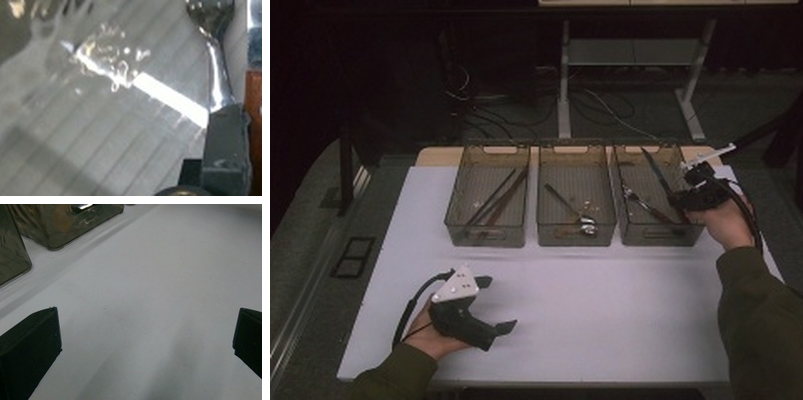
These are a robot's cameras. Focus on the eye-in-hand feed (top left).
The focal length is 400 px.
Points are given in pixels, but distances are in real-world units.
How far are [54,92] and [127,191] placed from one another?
0.186ft

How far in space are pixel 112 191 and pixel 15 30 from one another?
0.074 meters

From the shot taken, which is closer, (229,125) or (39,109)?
(229,125)

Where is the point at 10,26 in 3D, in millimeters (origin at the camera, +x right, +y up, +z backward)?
(-44, 27, -166)

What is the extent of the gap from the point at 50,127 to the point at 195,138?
0.063 metres

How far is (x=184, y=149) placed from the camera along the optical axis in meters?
0.171

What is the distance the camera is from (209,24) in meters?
0.191

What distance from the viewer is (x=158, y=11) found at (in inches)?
7.82

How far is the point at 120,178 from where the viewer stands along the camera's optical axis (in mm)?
172

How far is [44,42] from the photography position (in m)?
0.181

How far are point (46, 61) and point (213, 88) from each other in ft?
0.242

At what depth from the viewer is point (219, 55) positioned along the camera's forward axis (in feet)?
0.605

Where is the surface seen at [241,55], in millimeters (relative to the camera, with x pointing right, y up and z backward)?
(52, 20, -183)

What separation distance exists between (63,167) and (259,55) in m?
0.119

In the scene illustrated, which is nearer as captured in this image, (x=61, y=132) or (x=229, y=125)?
(x=229, y=125)

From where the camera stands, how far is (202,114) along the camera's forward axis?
0.175m

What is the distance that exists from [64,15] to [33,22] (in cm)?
1.5

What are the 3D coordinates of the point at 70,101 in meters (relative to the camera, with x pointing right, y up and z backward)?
(-0.025, -0.002, -0.188)

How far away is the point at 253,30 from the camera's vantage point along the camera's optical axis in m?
0.079

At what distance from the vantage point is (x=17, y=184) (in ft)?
0.591
